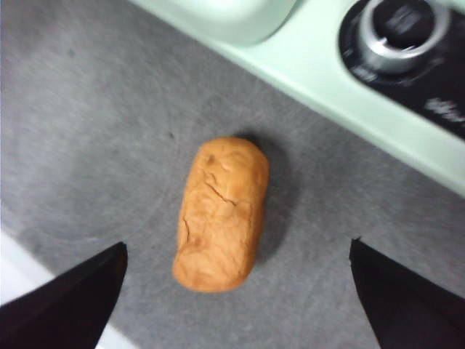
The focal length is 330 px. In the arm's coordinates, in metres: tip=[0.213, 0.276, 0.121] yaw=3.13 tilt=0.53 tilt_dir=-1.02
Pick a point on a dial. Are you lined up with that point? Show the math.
Dial: pixel (397, 29)
Spot straight below the gripper: (283, 229)
Offset right in the picture ≈ 0.060 m
Offset up in the picture ≈ 0.091 m
Picture right, in the arm's axes = (cos(yaw), sin(yaw)) = (cos(3.13), sin(3.13)) = (-1.000, 0.012)
Picture up, in the arm's axes = (-sin(yaw), cos(yaw)) = (-0.012, -1.000)
Move = offset right × picture right + offset up × picture up = 0.060 × (-1.000, 0.012) + 0.091 × (-0.012, -1.000) = (-0.061, -0.090) m
Target = tip + move = (0.213, 0.276) + (-0.061, -0.090) = (0.152, 0.186) m
Length of the move = √((-0.061)² + (-0.090)²) = 0.109 m
Lined up (within 0.02 m)? 0.109 ≥ 0.02, so no
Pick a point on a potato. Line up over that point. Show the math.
Potato: pixel (221, 212)
Spot straight below the gripper: (283, 229)
Offset right in the picture ≈ -0.025 m
Offset up in the picture ≈ 0.013 m
Picture right, in the arm's axes = (cos(yaw), sin(yaw)) = (cos(3.13), sin(3.13)) = (-1.000, 0.012)
Picture up, in the arm's axes = (-sin(yaw), cos(yaw)) = (-0.012, -1.000)
Move = offset right × picture right + offset up × picture up = -0.025 × (-1.000, 0.012) + 0.013 × (-0.012, -1.000) = (0.025, -0.013) m
Target = tip + move = (0.213, 0.276) + (0.025, -0.013) = (0.238, 0.263) m
Length of the move = √(0.025² + (-0.013)²) = 0.028 m
Lined up before the move (within 0.02 m)? 0.028 ≥ 0.02, so no
